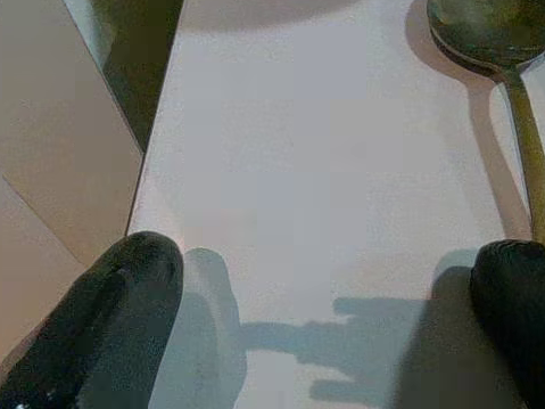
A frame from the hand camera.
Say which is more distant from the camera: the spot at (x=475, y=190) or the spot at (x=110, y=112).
spot at (x=110, y=112)
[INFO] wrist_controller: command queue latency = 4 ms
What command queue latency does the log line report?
The log line reports a command queue latency of 4 ms.
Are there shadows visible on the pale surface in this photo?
Yes, several shadows are visible on the pale surface.
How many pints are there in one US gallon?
Eight pints
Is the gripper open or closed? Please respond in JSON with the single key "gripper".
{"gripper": "open"}
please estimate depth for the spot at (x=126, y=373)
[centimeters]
7.2
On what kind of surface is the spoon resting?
The spoon is resting on a flat, pale surface.
